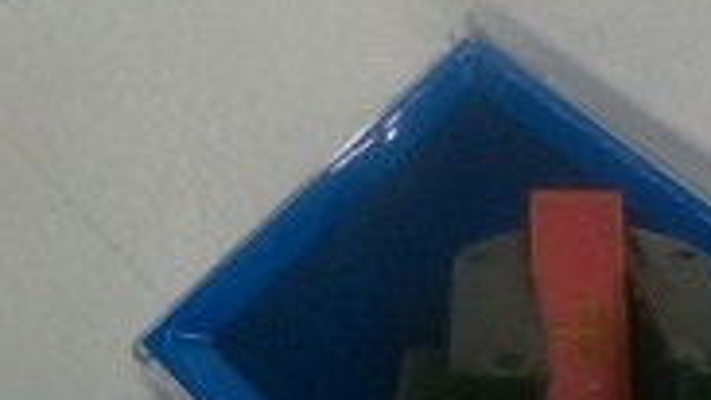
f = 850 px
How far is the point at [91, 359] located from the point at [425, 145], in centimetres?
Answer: 7.6 cm
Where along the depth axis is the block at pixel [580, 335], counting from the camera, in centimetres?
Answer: 9.1 cm
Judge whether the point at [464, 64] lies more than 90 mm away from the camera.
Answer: Yes
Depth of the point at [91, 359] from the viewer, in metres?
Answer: 0.170 m
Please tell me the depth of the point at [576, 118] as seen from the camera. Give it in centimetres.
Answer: 14.9 cm
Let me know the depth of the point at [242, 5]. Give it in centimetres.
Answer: 19.9 cm
